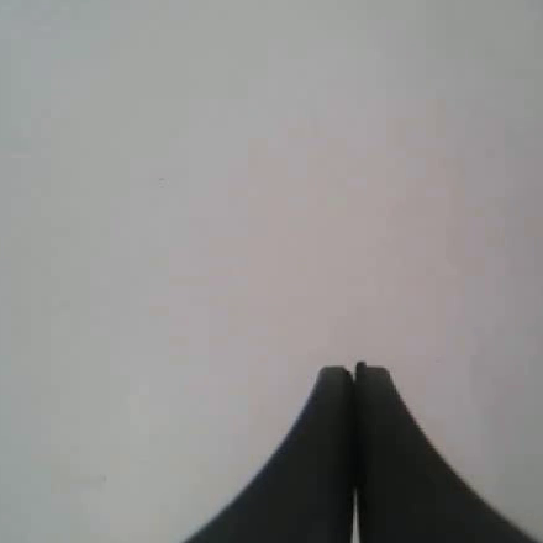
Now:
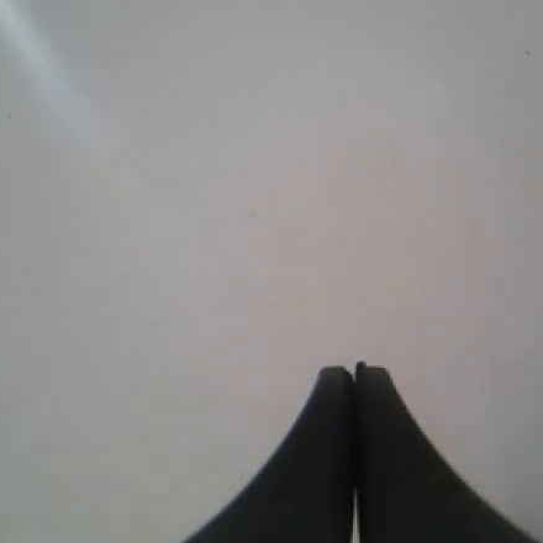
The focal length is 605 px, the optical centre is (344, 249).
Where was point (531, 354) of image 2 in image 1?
[433, 353]
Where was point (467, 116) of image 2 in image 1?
[398, 75]
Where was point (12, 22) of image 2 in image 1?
out of view
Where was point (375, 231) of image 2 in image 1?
[299, 210]
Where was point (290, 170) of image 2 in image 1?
[211, 124]
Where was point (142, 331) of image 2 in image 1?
[62, 308]
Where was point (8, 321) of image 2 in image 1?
out of view
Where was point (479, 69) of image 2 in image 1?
[415, 13]
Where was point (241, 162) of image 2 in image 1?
[156, 106]
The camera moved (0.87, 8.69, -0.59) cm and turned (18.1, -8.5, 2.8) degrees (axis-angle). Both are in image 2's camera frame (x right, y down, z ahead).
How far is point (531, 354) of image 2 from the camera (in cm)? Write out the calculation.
Same point in image 1: (433, 353)
Lens distortion: small
Without the rotation = (433, 353) rotated by (-18.1, 8.5, -2.8) degrees = (555, 569)
Parallax in y = 569 − 354 = 215 px
Pixels from centre = 569 − 249 = 320 px
Depth = (focal length × move down − pixels from centre × move ahead) / parallax = (605 × 8.69 − 320 × (-0.59)) / 215 = (5257.45 − (-188.8)) / 215 = 5446.25 / 215 = 25.3 cm
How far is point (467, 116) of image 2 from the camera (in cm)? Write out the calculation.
Same point in image 1: (398, 75)
Lens distortion: small
Without the rotation = (398, 75) rotated by (-18.1, 8.5, -2.8) degrees = (483, 265)
Parallax in y = 265 − 116 = 149 px
Pixels from centre = 265 − 249 = 16 px
Depth = (focal length × move down − pixels from centre × move ahead) / parallax = (605 × 8.69 − 16 × (-0.59)) / 149 = (5257.45 − (-9.44)) / 149 = 5266.89 / 149 = 35.3 cm
